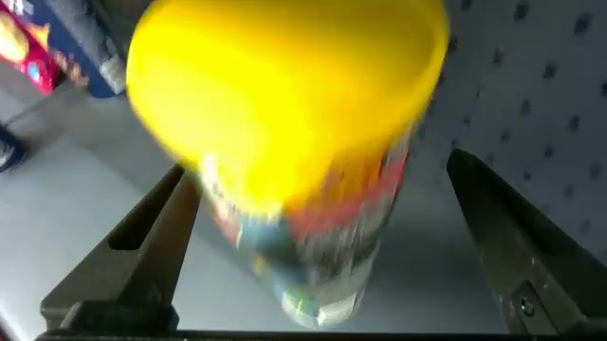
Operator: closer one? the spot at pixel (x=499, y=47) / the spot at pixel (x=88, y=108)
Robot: The spot at pixel (x=499, y=47)
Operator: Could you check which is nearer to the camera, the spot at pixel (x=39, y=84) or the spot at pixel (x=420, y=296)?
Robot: The spot at pixel (x=420, y=296)
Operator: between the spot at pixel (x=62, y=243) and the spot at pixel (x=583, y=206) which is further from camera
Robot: The spot at pixel (x=62, y=243)
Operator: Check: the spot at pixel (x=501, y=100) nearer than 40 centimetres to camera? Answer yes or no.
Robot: Yes
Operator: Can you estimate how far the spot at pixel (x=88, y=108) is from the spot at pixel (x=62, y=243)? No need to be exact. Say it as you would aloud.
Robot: Eighteen centimetres
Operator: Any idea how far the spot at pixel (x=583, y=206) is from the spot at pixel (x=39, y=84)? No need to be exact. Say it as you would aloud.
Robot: Fifty-six centimetres
